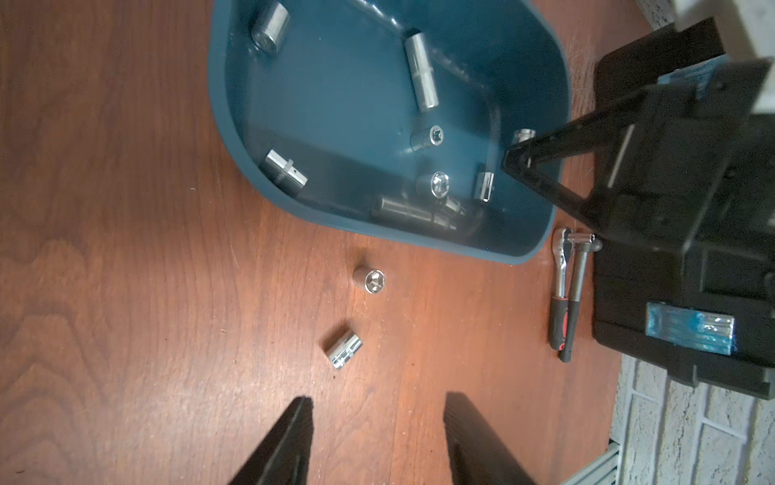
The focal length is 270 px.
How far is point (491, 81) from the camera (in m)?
0.252
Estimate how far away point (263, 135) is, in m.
0.167
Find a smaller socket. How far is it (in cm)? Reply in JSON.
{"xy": [429, 137], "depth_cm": 20.5}
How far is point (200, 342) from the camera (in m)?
0.162
